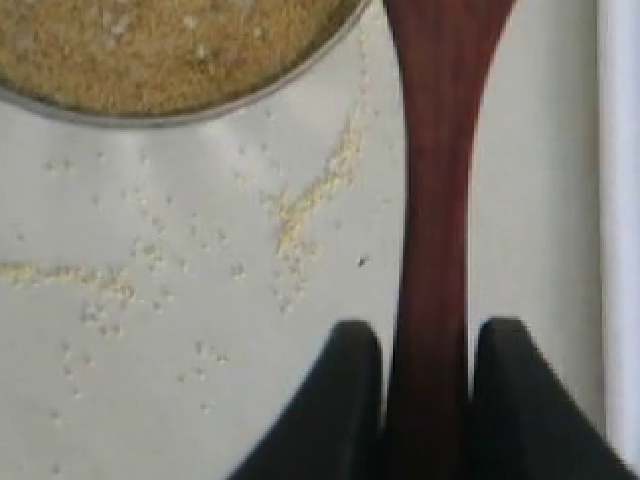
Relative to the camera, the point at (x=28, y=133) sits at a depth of 0.30 meters.
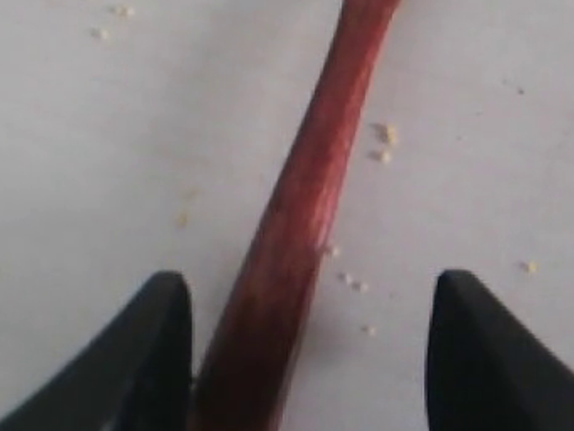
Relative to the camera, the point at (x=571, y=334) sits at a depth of 0.14 meters.
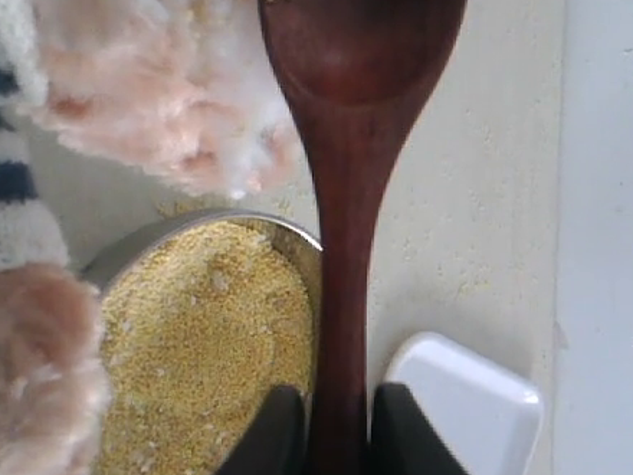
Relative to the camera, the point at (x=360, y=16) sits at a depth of 0.11 meters.
